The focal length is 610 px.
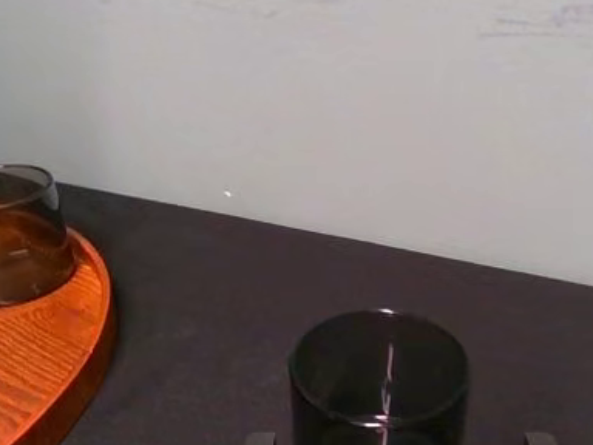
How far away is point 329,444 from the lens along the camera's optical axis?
19.8cm

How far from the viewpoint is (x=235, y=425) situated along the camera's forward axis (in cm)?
27.0

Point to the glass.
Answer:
(380, 421)

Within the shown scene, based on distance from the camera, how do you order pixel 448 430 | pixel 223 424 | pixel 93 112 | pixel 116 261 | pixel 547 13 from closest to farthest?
pixel 448 430, pixel 223 424, pixel 547 13, pixel 116 261, pixel 93 112

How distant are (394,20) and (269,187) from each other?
5.85 inches

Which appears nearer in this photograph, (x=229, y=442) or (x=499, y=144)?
(x=229, y=442)

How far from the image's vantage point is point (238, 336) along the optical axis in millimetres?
331

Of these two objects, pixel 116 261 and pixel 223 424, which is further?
pixel 116 261

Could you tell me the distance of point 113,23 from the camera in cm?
45.6

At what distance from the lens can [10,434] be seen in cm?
24.6

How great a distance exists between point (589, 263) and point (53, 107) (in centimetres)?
41.9

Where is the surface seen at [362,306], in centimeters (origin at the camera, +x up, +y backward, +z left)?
(-4.9, -35.1, -3.9)

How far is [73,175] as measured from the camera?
1.760 feet

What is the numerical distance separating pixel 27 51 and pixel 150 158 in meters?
0.125

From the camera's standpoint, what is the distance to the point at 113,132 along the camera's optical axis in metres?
0.496

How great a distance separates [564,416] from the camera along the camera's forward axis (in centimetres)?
26.0

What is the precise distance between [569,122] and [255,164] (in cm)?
21.5

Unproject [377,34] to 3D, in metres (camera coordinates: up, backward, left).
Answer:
(0.112, -0.368, -0.049)
